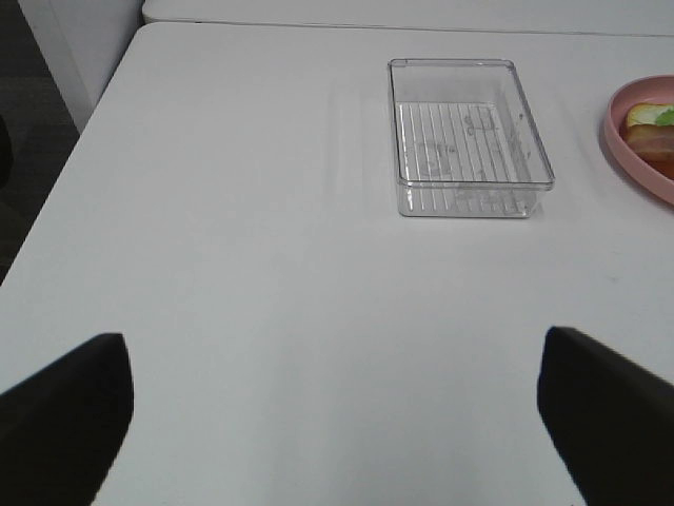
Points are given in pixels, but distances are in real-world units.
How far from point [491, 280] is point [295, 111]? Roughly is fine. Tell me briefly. The straight-line distance between point [295, 111] and point [491, 280] is 284 millimetres.
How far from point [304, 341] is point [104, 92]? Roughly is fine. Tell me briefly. The straight-line distance between point [104, 92] and point [304, 341] is 389 millimetres.
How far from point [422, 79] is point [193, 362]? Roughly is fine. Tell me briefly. The straight-line distance between point [193, 362] and point [422, 79] is 381 millimetres.
